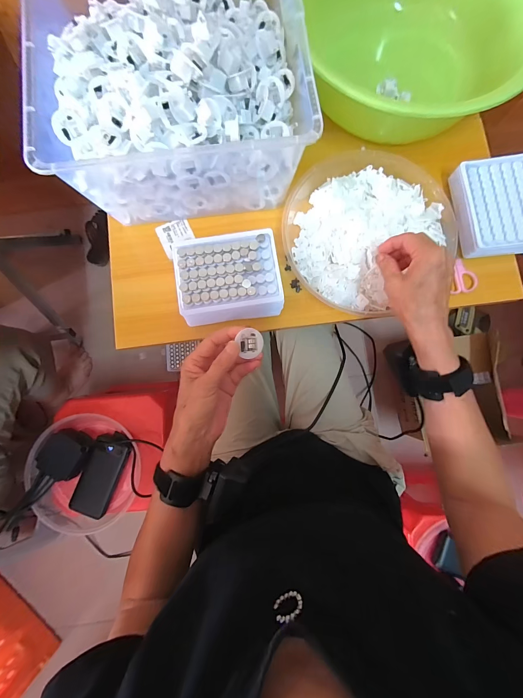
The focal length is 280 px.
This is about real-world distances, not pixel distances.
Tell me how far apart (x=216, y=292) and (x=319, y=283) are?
0.146 meters

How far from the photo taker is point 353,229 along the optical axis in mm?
388

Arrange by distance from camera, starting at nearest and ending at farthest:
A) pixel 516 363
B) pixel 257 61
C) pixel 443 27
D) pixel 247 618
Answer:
1. pixel 247 618
2. pixel 257 61
3. pixel 443 27
4. pixel 516 363

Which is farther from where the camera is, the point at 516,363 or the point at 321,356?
the point at 516,363

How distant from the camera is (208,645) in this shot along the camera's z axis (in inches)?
7.14

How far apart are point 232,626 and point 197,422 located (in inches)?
5.97

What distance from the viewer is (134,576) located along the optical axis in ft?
0.985

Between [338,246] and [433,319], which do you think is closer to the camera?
[433,319]

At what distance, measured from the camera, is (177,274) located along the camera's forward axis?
0.359 meters

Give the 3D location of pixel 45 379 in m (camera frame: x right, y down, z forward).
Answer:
(-0.474, 0.068, 0.622)

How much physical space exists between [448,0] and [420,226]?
33.2 centimetres

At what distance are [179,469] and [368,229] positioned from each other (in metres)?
0.377

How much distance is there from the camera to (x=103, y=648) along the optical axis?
23.8 cm

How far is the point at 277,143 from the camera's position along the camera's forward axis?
31.4 cm

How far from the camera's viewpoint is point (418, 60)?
0.459 metres

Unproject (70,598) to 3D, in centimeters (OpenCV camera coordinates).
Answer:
(-55.1, 72.0, 82.0)

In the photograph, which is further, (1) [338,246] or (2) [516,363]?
(2) [516,363]

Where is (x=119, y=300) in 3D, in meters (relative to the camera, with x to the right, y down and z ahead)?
(-0.212, -0.073, 0.424)

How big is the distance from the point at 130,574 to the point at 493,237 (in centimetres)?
60.9

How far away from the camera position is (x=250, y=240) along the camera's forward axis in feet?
1.193

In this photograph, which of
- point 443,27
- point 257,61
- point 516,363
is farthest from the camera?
point 516,363

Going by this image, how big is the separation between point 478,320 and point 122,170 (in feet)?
3.170

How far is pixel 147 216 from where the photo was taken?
418 mm
